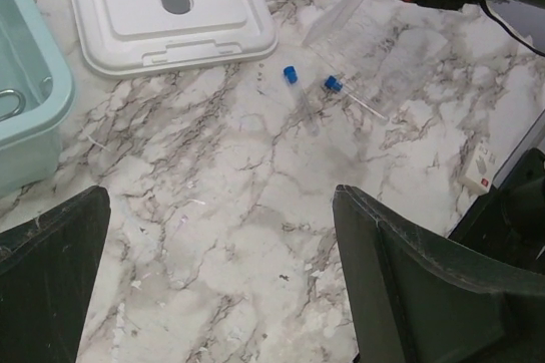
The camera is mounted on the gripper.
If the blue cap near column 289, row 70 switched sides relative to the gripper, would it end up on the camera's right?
No

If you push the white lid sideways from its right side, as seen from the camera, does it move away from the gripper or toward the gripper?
Away from the gripper

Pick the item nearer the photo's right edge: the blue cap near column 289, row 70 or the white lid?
The blue cap

